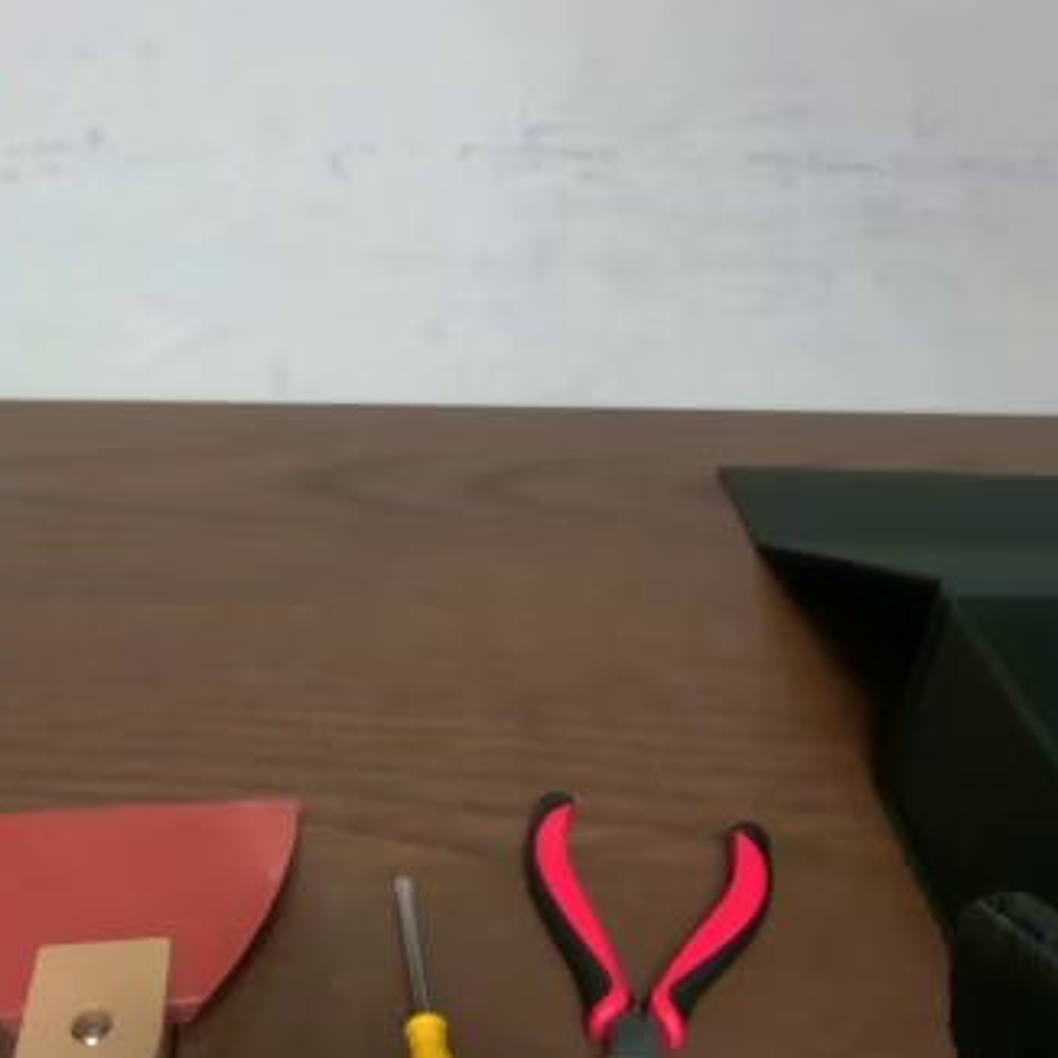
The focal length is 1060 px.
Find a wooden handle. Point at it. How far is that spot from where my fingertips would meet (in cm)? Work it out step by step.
Where the fingertips would meet: pixel (435, 943), depth: about 9.5 cm
Wooden handle: pixel (92, 1036), depth: about 25.6 cm
Ahead = object depth - fingertip depth = 25.6 - 9.5 = 16.1 cm
Right of the fingertips: about -8.5 cm
Down from the fingertips: about 8.0 cm
Total distance = sqrt(ahead^2 + right^2 + down^2) = sqrt(16.1^2 + (-8.5)^2 + 8.0^2) = 19.9 cm
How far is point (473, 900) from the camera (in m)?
0.313
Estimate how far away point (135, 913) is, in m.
0.289
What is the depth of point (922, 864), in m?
0.327
